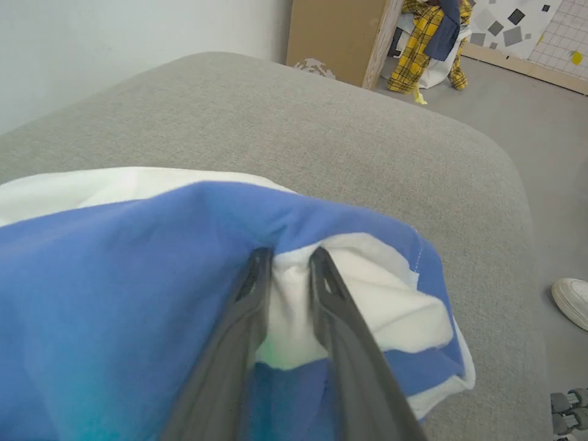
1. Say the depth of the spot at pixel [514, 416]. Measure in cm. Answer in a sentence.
The depth of the spot at pixel [514, 416] is 15.5 centimeters.
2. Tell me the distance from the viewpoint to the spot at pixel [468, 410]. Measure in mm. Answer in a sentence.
The z-distance from the camera to the spot at pixel [468, 410] is 155 millimeters.
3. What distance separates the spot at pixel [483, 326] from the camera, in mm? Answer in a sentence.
From the lens, the spot at pixel [483, 326] is about 191 millimeters away.
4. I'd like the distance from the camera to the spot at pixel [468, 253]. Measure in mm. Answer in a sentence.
The spot at pixel [468, 253] lies at roughly 232 millimeters from the camera.
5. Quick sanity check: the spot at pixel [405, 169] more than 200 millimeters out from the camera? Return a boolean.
true
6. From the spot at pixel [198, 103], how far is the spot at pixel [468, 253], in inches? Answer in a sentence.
The spot at pixel [198, 103] and the spot at pixel [468, 253] sit about 12.3 inches from each other.
